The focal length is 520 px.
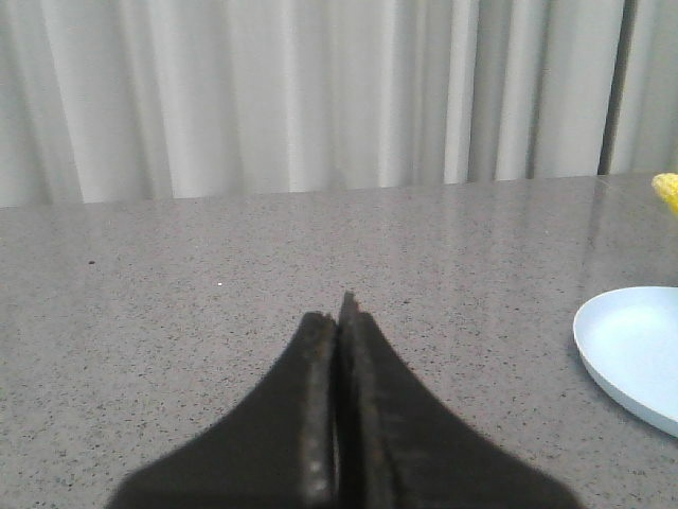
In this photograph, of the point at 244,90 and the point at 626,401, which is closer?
the point at 626,401

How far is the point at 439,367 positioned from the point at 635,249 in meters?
0.314

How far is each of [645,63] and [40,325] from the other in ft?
2.739

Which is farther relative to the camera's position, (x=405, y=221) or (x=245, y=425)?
(x=405, y=221)

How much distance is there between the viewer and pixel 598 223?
64.2 centimetres

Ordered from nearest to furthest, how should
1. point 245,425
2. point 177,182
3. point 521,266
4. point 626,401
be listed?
1. point 245,425
2. point 626,401
3. point 521,266
4. point 177,182

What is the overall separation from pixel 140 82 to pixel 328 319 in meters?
0.718

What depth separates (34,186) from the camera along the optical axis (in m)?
0.789

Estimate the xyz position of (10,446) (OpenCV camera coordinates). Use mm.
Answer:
(-214, 140, 339)

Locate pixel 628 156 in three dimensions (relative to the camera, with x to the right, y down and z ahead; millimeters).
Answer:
(452, -117, 819)

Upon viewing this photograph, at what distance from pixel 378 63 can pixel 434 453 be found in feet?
2.361

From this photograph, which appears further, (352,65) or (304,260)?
(352,65)

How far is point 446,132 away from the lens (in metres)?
0.788

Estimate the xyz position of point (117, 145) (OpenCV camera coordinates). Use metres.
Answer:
(-0.325, -0.124, 0.763)

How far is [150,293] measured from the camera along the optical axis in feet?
1.705

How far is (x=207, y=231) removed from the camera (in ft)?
2.171

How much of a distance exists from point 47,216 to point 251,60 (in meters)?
0.360

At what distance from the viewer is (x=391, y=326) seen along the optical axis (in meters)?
0.448

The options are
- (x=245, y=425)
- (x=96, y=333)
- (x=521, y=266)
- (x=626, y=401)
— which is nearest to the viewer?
(x=245, y=425)

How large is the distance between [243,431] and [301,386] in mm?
16

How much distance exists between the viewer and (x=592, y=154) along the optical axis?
0.807 m

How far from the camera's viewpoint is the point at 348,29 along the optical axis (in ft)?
2.401

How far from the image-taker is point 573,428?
33.5 cm
